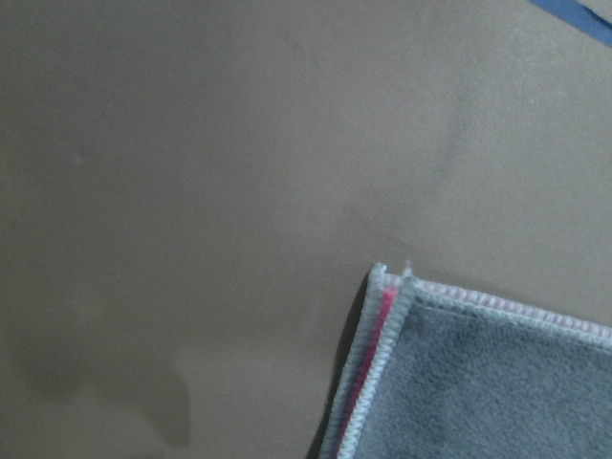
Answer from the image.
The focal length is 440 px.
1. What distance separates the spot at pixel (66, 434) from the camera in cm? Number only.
15.8
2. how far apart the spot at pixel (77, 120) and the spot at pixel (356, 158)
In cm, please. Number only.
10.2
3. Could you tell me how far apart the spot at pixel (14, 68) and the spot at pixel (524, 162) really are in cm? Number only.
19.3
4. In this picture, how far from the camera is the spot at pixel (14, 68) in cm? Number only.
15.6
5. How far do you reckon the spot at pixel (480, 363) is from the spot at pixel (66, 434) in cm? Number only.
15.5
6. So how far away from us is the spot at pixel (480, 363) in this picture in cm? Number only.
17.2
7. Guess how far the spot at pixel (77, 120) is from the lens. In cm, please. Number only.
15.9
